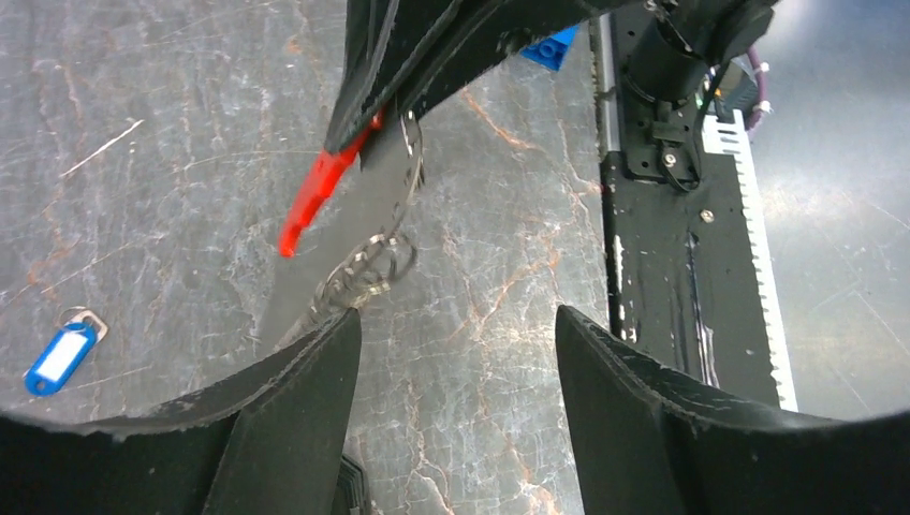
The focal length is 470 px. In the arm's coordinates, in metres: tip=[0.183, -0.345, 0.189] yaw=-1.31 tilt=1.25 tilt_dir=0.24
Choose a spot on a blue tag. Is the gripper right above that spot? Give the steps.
Blue tag: pixel (48, 374)
Spot straight below the gripper: (444, 381)
Offset right in the image ≈ -0.249 m
Offset up in the image ≈ 0.002 m
Image right, in the arm's axes = (cos(yaw), sin(yaw)) = (cos(-1.31), sin(-1.31)) = (0.258, -0.966)
Image up, in the arm's axes = (-sin(yaw), cos(yaw)) = (0.966, 0.258)
Move = offset right × image right + offset up × image up = -0.249 × (0.258, -0.966) + 0.002 × (0.966, 0.258) = (-0.062, 0.241) m
New position = tip + move = (0.183, -0.345) + (-0.062, 0.241) = (0.121, -0.104) m
Length of the move = √((-0.062)² + 0.241²) = 0.249 m
Lined up (within 0.02 m)? 0.249 ≥ 0.02, so no
